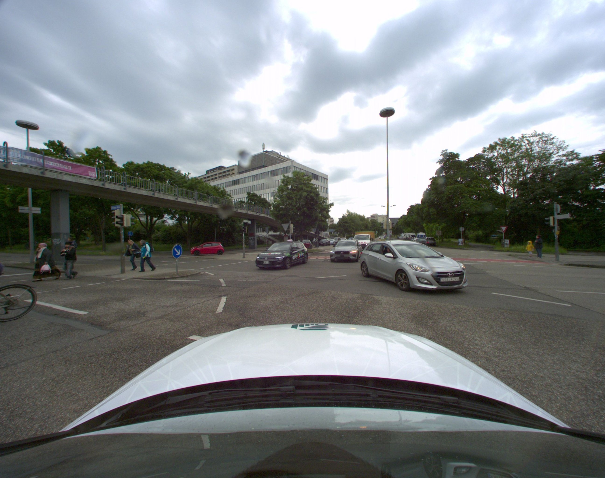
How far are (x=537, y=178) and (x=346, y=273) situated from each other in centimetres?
3051

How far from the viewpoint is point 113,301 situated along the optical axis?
5.91 m

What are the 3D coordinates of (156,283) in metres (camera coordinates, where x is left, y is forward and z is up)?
(5.53, 8.34, -1.67)

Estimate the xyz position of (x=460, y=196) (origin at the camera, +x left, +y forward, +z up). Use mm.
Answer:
(-21249, 31308, 5596)

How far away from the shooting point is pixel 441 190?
3352cm

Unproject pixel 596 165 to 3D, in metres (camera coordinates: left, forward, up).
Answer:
(-27.86, 21.74, 6.83)

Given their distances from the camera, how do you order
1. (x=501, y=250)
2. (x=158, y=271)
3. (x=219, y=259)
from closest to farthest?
(x=158, y=271), (x=219, y=259), (x=501, y=250)

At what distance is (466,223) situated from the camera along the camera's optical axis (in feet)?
104

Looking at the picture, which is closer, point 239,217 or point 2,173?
point 2,173

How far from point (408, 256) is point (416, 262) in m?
0.56

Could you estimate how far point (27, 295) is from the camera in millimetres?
4742

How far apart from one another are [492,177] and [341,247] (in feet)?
98.7

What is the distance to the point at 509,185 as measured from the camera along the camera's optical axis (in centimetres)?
2942

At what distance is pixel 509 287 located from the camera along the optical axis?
690 cm

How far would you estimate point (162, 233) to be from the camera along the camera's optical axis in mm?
47353

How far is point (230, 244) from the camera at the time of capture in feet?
136

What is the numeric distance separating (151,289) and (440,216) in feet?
134

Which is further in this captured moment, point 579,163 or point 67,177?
point 579,163

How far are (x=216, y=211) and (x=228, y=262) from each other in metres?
12.5

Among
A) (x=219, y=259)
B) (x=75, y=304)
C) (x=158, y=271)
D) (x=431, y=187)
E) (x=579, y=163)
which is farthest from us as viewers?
(x=431, y=187)

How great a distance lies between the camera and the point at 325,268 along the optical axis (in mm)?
11870

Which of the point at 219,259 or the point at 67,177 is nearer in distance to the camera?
the point at 67,177

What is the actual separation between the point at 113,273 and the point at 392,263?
42.0 feet
